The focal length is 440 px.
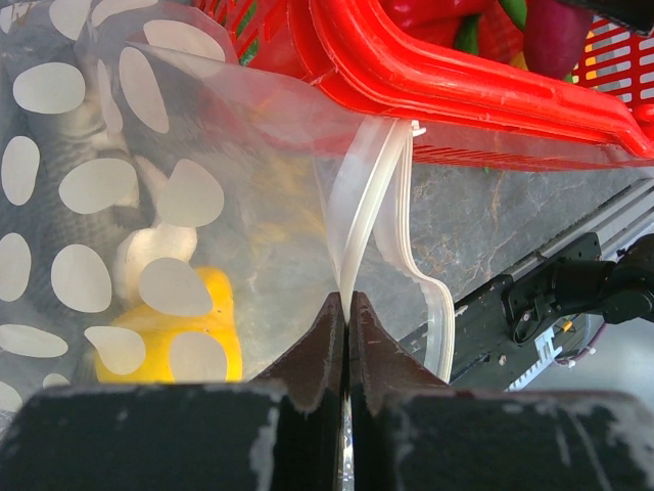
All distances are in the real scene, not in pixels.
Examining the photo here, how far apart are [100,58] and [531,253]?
1.527 feet

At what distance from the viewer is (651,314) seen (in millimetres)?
404

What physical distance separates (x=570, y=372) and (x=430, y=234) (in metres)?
0.292

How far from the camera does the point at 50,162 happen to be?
8.50 inches

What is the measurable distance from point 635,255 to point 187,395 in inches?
19.71

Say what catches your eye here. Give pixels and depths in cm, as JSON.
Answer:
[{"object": "white zipper strip", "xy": [368, 194], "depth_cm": 13.5}]

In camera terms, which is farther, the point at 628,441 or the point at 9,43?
the point at 9,43

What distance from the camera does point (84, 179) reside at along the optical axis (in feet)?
0.704

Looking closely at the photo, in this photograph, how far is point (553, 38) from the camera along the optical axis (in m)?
0.316

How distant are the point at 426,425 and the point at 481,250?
1.493 feet

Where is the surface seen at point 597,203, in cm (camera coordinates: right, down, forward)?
(36.9, -5.8, 57.8)

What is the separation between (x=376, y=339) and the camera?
0.335 feet

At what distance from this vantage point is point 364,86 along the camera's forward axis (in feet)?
0.332

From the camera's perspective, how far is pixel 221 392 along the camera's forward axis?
3.4cm

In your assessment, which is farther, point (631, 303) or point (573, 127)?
point (631, 303)

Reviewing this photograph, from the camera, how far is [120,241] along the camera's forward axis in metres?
0.214

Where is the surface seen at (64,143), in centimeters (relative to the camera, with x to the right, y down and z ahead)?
(-12.4, -4.8, 21.7)
